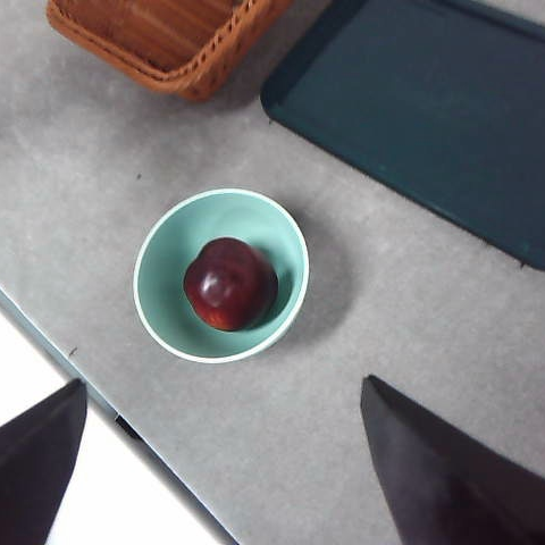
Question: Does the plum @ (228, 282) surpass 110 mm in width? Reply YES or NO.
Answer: NO

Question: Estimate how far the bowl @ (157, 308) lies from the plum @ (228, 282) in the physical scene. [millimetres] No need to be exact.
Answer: 58 mm

